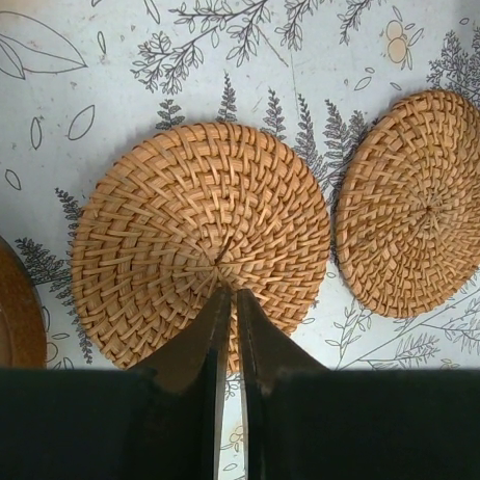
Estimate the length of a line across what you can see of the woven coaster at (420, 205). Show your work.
Real size ≈ 10.4 cm
Opposite edges: (369, 307), (470, 104)
Size in the image = √((470 − 369)² + (307 − 104)²) = 227 px
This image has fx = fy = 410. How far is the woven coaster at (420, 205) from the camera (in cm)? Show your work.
Distance = focal length × real size ÷ size in the image = 410 × 10.4 ÷ 227 = 18.8 cm
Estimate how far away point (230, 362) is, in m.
0.160
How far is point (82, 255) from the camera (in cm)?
12.5
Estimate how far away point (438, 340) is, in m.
0.225
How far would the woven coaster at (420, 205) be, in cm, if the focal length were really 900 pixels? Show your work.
Distance = focal length × real size ÷ size in the image = 900 × 10.4 ÷ 227 = 41.2 cm
